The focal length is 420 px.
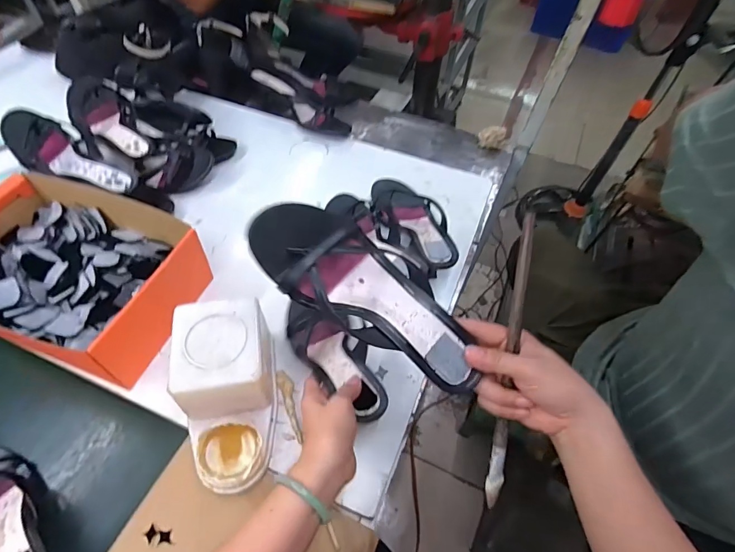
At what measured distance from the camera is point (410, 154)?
83.8 cm

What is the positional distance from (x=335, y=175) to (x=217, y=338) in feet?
1.456

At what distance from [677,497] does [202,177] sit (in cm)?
81.6

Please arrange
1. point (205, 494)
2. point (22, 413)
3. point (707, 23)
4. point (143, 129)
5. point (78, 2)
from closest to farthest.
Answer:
point (205, 494), point (22, 413), point (143, 129), point (78, 2), point (707, 23)

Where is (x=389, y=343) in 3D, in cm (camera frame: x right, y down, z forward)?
(2.0, 6.0, 37.6)

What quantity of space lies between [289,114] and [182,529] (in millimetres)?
752

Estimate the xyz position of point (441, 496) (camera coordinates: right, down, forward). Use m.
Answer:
(0.202, 0.604, 1.149)

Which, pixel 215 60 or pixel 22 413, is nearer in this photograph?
pixel 22 413

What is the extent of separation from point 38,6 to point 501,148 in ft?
7.933

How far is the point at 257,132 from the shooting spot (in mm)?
829

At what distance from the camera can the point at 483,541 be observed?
110.9cm

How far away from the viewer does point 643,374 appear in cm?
47.6

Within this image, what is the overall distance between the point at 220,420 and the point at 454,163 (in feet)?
2.097

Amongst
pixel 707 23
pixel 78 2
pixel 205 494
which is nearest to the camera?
pixel 205 494

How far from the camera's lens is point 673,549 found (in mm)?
331

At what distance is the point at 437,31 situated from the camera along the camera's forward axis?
105.2 centimetres

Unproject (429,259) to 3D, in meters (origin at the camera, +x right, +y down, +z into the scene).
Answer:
(0.087, -0.024, 0.593)

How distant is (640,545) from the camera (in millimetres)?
333

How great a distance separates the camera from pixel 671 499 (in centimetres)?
50.2

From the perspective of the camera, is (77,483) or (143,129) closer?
(77,483)

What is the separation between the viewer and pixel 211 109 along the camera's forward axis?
846 millimetres

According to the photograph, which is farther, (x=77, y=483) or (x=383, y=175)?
(x=383, y=175)

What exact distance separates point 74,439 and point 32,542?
13.1cm
